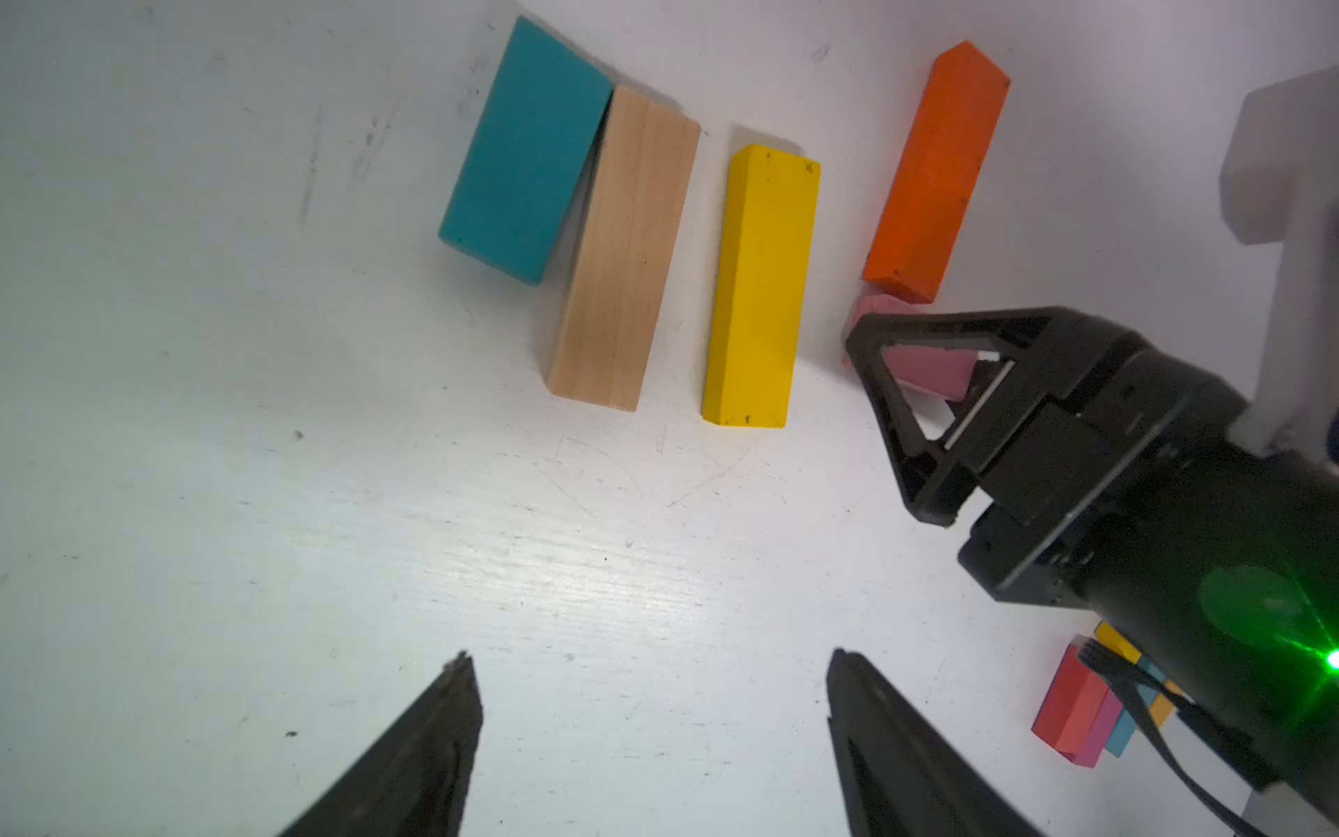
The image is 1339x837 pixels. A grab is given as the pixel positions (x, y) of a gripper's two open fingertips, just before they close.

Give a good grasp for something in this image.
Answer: [[690, 285], [812, 306]]

